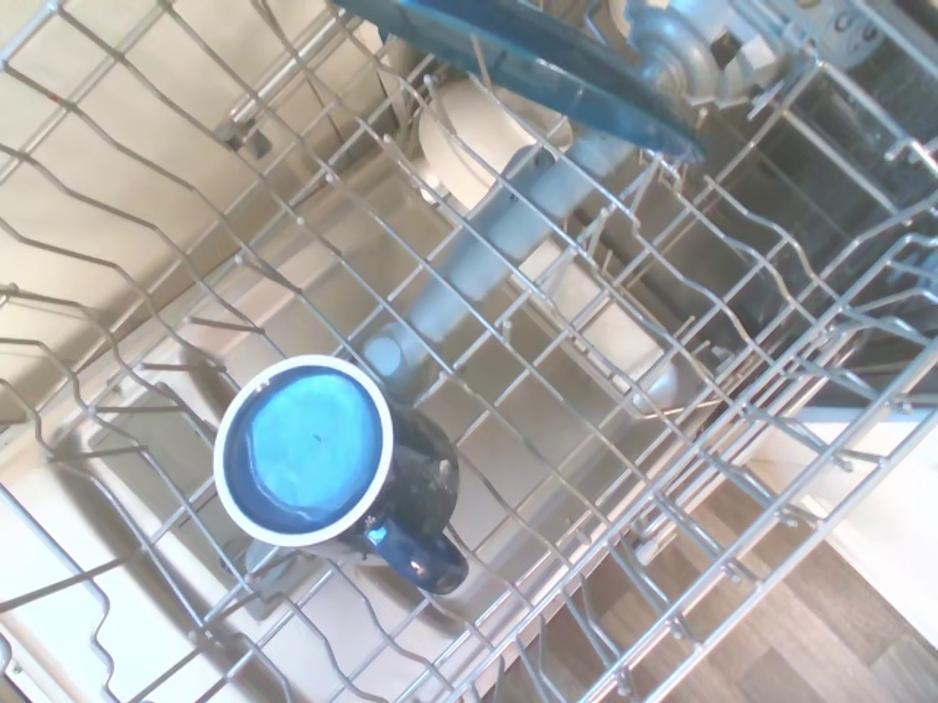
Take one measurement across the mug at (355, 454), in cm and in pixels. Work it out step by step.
Physical span ≈ 8.1 cm
Edge pixels: (326, 556), (376, 386)
Apparent span = √((376 − 326)² + (556 − 386)²) = 177 px
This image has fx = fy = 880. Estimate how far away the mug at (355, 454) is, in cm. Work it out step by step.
Distance = focal length × physical span ÷ apparent span = 880 × 8.1 ÷ 177 = 40.3 cm
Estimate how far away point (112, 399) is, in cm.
75.0
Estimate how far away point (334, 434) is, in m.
0.406
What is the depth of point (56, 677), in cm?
69.2
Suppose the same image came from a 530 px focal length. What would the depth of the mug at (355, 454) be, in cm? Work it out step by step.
Distance = focal length × physical span ÷ apparent span = 530 × 8.1 ÷ 177 = 24.3 cm
